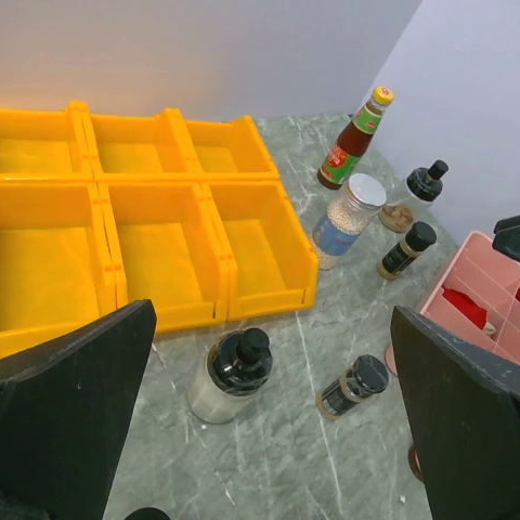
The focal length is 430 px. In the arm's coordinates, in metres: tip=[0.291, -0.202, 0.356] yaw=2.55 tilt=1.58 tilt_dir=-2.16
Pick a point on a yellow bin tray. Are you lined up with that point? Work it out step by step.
Yellow bin tray: pixel (38, 276)
Where the gripper would land, going straight down: (145, 498)
Offset right in the picture ≈ -0.164 m
Offset up in the picture ≈ 0.203 m
Picture right, in the arm's axes = (cos(yaw), sin(yaw)) = (cos(2.55), sin(2.55)) = (-0.830, 0.558)
Picture up, in the arm's axes = (-sin(yaw), cos(yaw)) = (-0.558, -0.830)
Move = offset right × picture right + offset up × picture up = -0.164 × (-0.830, 0.558) + 0.203 × (-0.558, -0.830) = (0.023, -0.260) m
New position = tip + move = (0.291, -0.202) + (0.023, -0.260) = (0.314, -0.462) m
Distance to move = √(0.023² + (-0.260)²) = 0.261 m
Lined up (within 0.02 m)? 0.261 ≥ 0.02, so no
